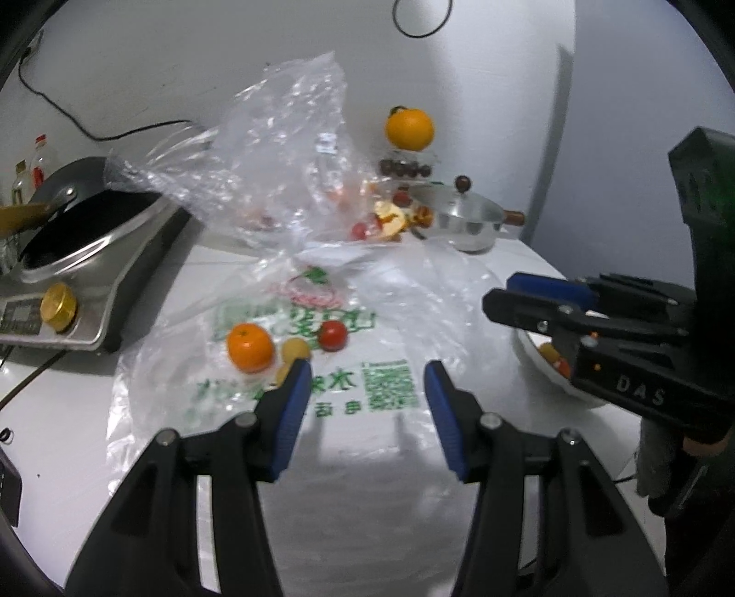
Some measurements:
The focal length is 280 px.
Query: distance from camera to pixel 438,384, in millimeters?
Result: 95 millimeters
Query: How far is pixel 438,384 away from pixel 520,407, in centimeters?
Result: 16.8 centimeters
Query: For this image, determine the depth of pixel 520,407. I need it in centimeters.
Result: 20.5 centimeters
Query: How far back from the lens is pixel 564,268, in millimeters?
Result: 548 millimeters
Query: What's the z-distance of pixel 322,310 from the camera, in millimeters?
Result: 283 millimeters
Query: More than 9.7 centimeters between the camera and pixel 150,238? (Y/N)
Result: Y
